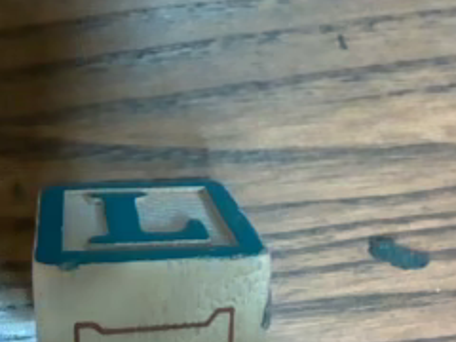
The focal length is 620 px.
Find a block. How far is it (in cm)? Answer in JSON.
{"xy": [151, 268], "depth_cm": 7.4}
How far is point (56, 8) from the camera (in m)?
0.094
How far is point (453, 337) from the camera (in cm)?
12.7
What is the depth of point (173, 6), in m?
0.097
